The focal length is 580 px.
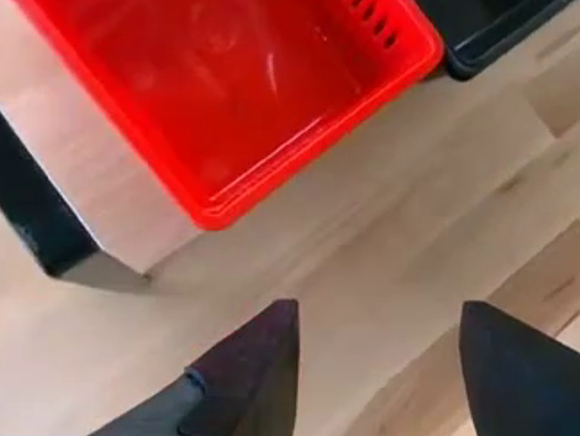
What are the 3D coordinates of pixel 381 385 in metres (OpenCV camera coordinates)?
(0.049, 0.089, 0.303)

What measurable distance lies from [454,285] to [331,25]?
15.4 centimetres

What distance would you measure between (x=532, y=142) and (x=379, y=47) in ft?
0.475

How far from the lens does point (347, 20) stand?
25.0 centimetres

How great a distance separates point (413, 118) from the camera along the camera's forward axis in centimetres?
32.8

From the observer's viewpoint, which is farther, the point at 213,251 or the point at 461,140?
the point at 461,140

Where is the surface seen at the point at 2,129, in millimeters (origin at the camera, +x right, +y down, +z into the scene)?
(-60, -19, 126)

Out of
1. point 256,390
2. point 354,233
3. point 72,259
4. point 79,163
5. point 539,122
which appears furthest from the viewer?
point 539,122

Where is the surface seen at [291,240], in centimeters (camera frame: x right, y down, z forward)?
(0.2, 1.2, 30.9)

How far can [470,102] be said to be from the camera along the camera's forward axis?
1.098ft

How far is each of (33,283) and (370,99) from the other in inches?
7.35

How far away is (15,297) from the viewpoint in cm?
28.7

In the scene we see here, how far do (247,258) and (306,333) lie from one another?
5.0 cm

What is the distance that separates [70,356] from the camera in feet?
0.939

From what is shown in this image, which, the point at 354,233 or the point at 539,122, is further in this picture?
the point at 539,122

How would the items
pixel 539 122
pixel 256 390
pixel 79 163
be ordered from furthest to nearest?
pixel 539 122, pixel 79 163, pixel 256 390

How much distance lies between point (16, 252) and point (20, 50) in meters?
0.095

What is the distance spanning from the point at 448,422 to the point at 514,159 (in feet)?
0.510

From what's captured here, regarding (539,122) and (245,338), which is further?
(539,122)

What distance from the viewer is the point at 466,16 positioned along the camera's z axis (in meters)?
0.329

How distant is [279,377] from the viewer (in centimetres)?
8.1

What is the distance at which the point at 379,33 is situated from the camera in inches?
9.45

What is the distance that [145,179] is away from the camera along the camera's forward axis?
25.9 cm
